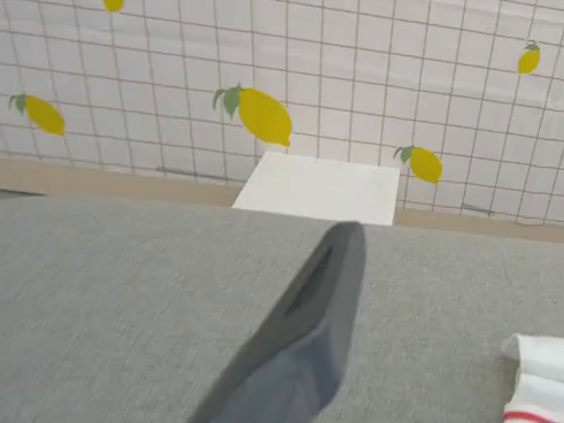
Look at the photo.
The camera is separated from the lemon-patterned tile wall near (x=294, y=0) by 32 inches.
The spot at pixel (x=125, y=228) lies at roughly 16 inches from the camera.
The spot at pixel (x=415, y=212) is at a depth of 37 inches.
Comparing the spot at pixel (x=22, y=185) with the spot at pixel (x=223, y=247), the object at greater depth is the spot at pixel (x=22, y=185).
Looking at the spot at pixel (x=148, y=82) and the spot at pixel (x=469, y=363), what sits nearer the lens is the spot at pixel (x=469, y=363).
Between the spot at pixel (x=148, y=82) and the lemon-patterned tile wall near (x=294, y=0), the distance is 10 inches.
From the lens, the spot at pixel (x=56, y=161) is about 42 inches away.
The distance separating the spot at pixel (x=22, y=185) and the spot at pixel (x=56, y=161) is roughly 4 inches.
